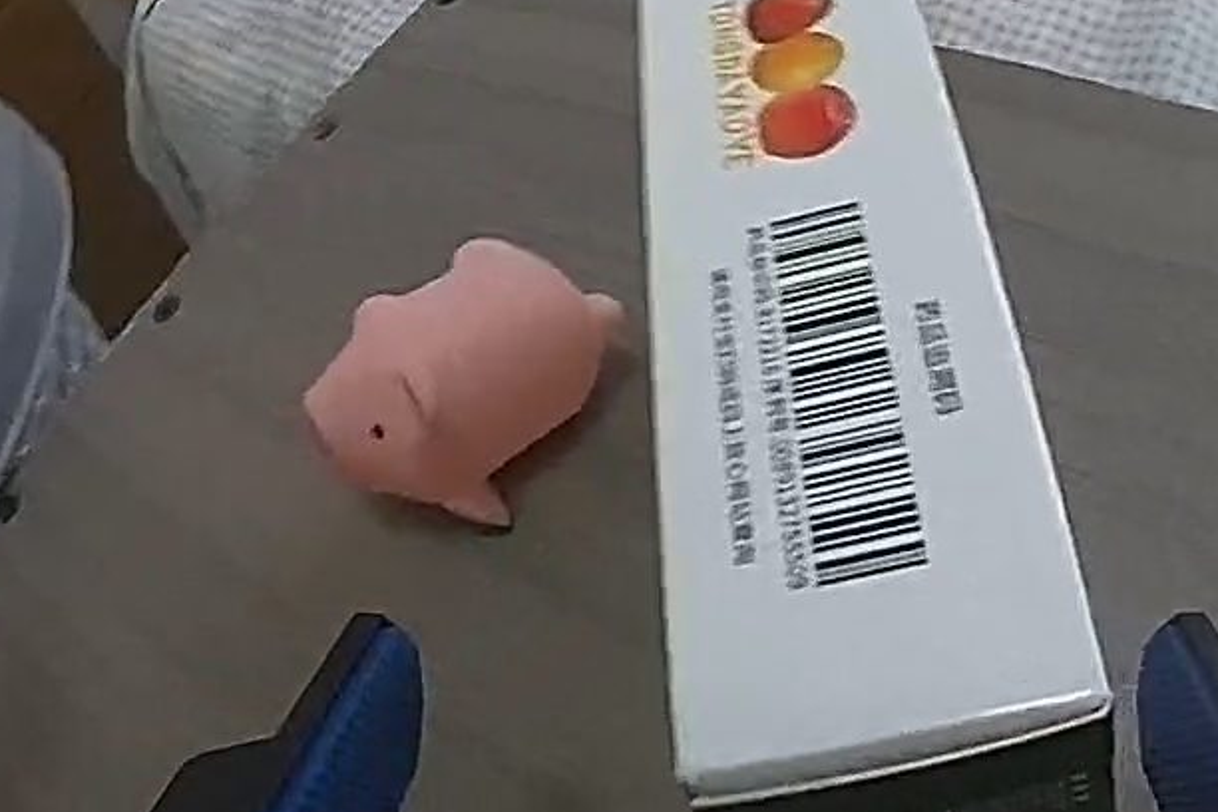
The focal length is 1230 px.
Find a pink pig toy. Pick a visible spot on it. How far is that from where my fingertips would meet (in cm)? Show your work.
Where the fingertips would meet: at (787, 691), depth ≈ 12.9 cm
Pink pig toy: at (456, 373), depth ≈ 17.7 cm
Ahead = object depth - fingertip depth = 17.7 - 12.9 = 4.8 cm
Right of the fingertips ≈ -4.9 cm
Down from the fingertips ≈ -3.4 cm
Distance = √(ahead² + right² + down²) = √(4.8² + (-4.9)² + (-3.4)²) = 7.7 cm
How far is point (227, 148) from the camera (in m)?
0.523
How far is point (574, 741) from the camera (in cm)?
16.9
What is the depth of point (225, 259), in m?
0.257
